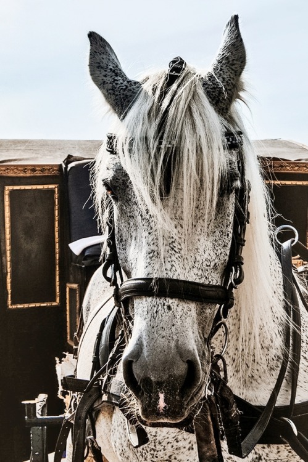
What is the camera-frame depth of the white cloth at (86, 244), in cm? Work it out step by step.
Edges: (71, 251), (103, 235)
Actual size across the view ~ 9.7 cm
Size in pixels = sqrt((103 - 71)**2 + (251 - 235)**2) = 36 px
Focal length ~ 1430 px
Distance = focal length * actual size / size in pixels = 1430 * 9.7 / 36 = 385.3 cm
